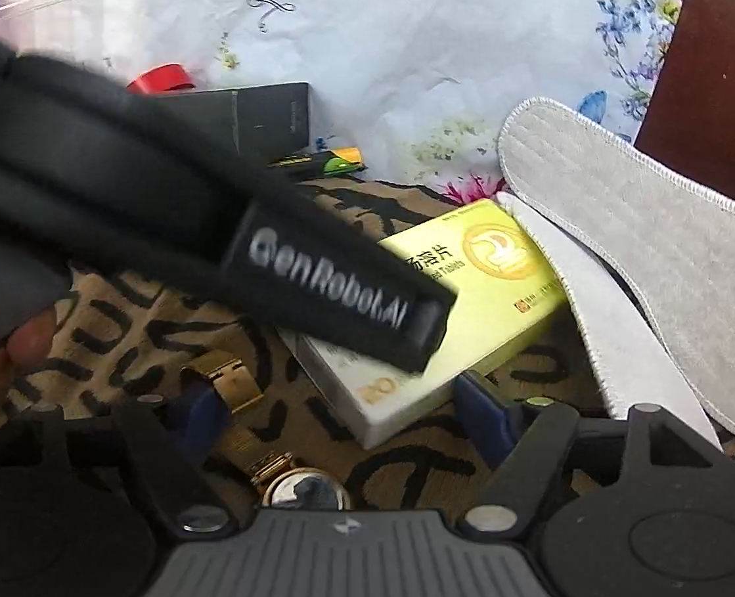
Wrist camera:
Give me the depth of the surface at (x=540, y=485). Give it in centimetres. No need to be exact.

It's roughly 7 cm from the lens.

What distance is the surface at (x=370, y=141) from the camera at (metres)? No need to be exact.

0.29 m or so.

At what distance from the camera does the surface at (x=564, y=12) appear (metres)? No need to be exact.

Around 0.20 m.

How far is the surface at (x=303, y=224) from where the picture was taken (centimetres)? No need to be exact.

Its depth is about 8 cm.

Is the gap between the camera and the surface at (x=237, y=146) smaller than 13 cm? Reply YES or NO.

NO.

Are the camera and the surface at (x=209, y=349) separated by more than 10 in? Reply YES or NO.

NO.

